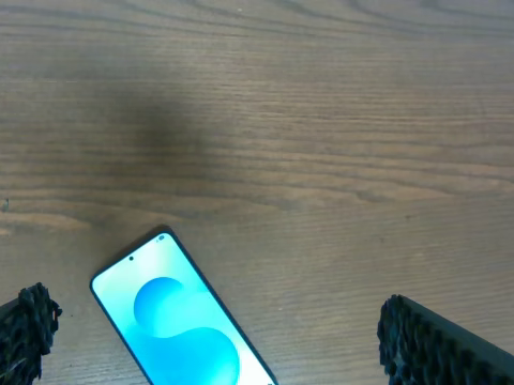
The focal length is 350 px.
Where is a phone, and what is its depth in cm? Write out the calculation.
Position in the image: (189, 345)
Edge pixels: (136, 361), (220, 302)
Size in pixels = √((220 − 136)² + (361 − 302)²) = 103 px
Real size ≈ 7.4 cm
Distance = focal length × real size / size in pixels = 350 × 7.4 / 103 = 25.1 cm
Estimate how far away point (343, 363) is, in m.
0.28
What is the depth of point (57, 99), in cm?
31.2
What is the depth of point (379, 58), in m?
0.39
